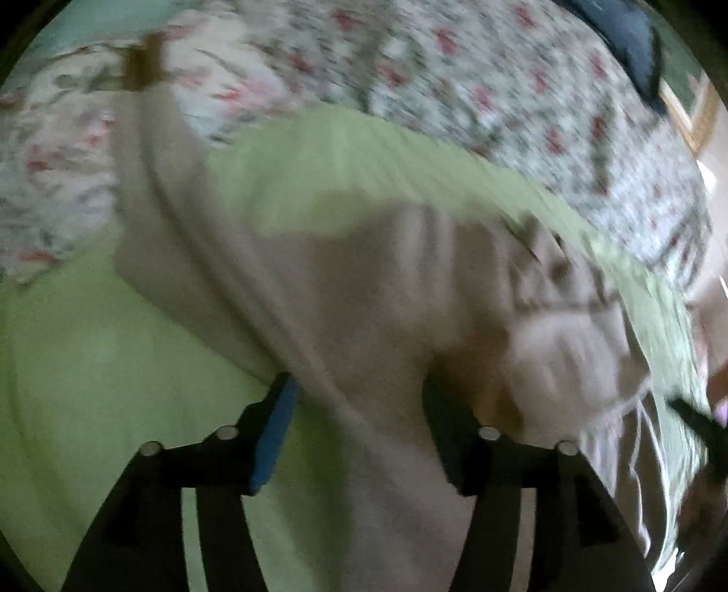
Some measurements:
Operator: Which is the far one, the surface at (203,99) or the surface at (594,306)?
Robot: I think the surface at (594,306).
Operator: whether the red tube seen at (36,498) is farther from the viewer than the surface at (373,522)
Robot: The camera can't see the red tube from here.
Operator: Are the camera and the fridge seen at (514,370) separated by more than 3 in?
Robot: I can't see the fridge here.
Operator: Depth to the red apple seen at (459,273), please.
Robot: I don't see a red apple.
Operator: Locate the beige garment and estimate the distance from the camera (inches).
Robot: (364,292), 7.6 in
